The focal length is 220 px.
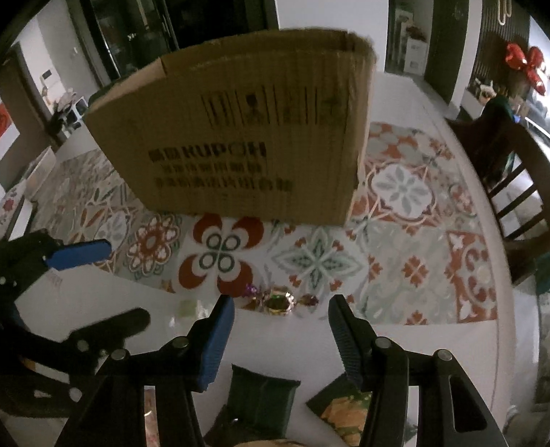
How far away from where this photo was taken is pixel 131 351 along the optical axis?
15.7cm

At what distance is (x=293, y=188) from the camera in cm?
16.4

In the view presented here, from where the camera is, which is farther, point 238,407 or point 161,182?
point 161,182

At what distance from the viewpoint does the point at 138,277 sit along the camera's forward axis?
202mm

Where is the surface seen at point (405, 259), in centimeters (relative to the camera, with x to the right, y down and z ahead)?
(11.8, 3.1, 17.5)

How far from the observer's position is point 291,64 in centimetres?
8.6

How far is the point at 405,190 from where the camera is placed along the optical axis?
0.711 ft

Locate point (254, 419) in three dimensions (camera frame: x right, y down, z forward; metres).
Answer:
(-0.016, 0.138, 0.112)

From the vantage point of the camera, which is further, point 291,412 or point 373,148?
point 373,148

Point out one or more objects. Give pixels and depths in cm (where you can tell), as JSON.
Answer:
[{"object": "gold-wrapped candy", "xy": [278, 301], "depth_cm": 16.6}, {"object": "floral mat", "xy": [405, 265], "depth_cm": 17.1}, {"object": "brown cardboard box", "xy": [242, 146], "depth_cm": 13.8}, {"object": "dark wooden chair", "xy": [513, 179]}, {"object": "patterned packet", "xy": [343, 406], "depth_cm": 11.0}, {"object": "round white table", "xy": [509, 334]}]

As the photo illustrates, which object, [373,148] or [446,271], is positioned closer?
[446,271]

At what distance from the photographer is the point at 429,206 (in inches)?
7.90

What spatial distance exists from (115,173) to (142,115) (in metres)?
0.292

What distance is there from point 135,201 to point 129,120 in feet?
0.570

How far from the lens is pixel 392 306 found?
155mm

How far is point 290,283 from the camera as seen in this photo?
7.08 inches

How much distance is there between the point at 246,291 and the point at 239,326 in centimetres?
3.1

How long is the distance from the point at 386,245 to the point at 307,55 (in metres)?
0.168
